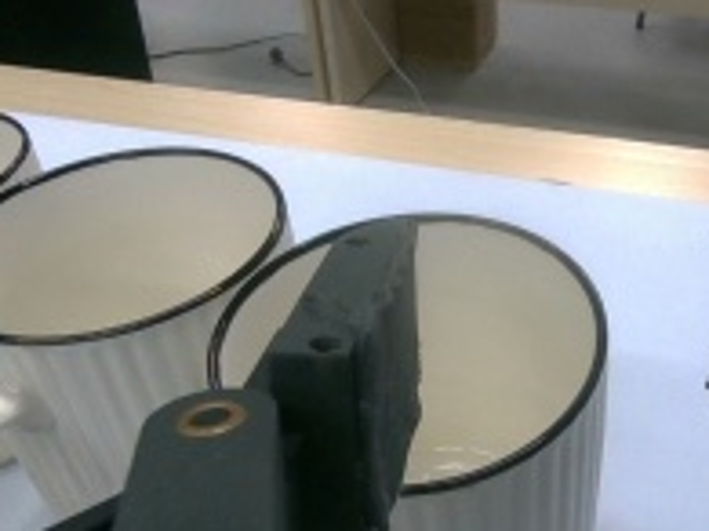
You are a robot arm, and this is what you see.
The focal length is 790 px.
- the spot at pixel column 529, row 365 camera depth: 209 mm
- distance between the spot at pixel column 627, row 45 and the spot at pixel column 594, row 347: 2247 mm
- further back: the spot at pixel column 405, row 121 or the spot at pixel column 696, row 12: the spot at pixel column 696, row 12
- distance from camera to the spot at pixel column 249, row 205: 241 mm
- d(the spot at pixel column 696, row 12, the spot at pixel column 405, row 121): 1212 mm
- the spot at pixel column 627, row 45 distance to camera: 2180 mm
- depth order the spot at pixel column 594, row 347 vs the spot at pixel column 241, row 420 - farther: the spot at pixel column 594, row 347
